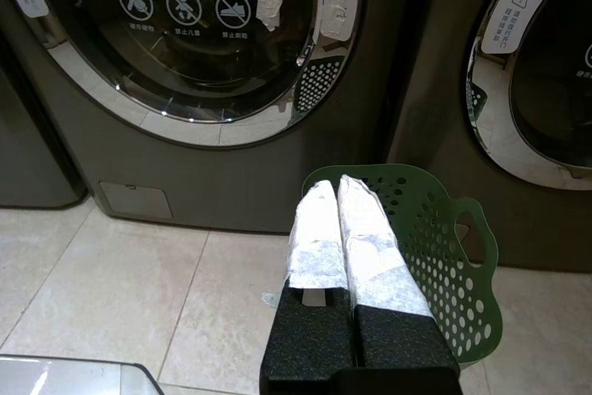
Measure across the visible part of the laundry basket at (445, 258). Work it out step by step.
Actual size: about 36.4 cm
Opposite edges: (360, 165), (501, 319)
Apparent size = sqrt((501 - 360)^2 + (319 - 165)^2) = 209 px
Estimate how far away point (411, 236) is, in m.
0.812
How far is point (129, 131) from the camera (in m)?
0.749
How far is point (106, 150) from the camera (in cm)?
79.6
